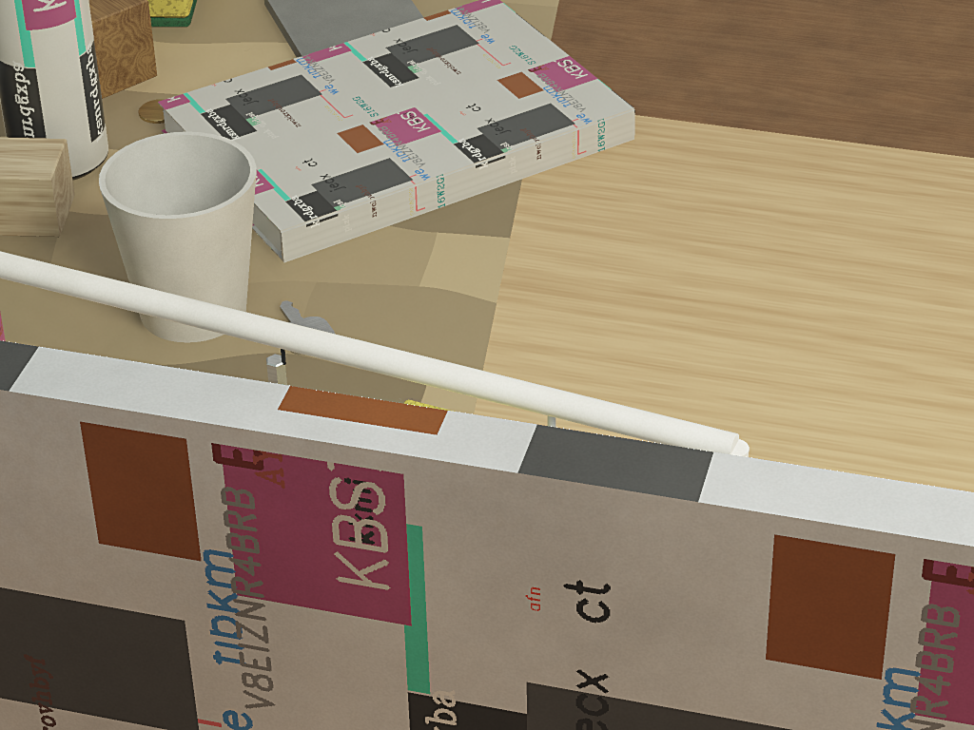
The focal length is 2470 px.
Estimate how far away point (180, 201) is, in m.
1.223
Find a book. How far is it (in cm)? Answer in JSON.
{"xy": [403, 123], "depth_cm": 132.5}
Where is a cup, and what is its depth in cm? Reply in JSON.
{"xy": [184, 241], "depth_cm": 116.0}
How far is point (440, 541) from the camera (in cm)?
64.5
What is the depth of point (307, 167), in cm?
129.3
